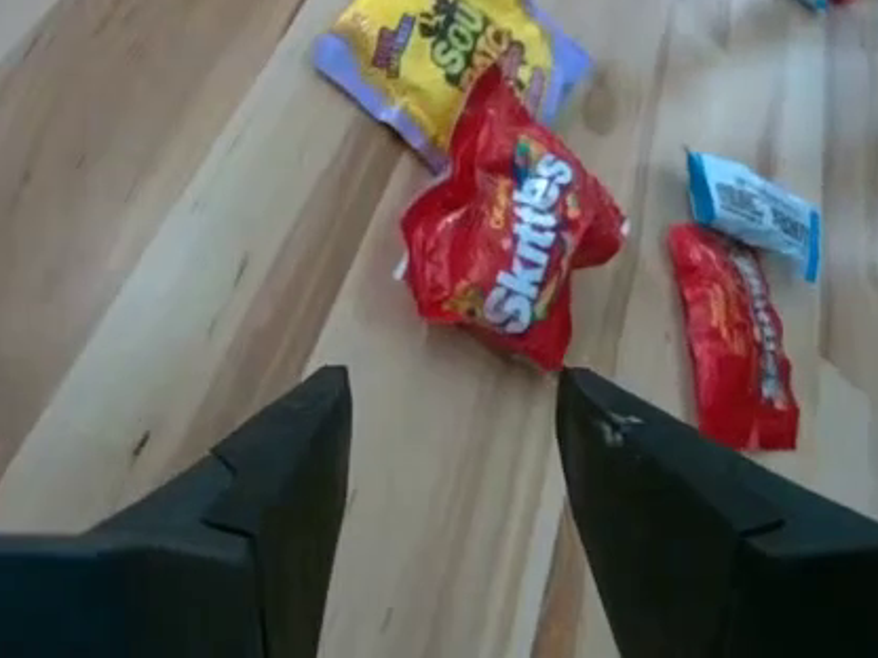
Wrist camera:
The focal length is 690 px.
Query: For alignment with the red candy packet located at 518,222, how should the TCP move sideways and vertically in the tool frame?
Result: Right: 2.1 centimetres; up: 0.8 centimetres.
Query: How far is it, along the gripper's heading, from the fingertips to the red candy packet located at 518,222?
Result: 8.2 centimetres.
Query: Measure how far the yellow packet located at 440,22 is from the gripper's fingertips.
Result: 13.0 centimetres.
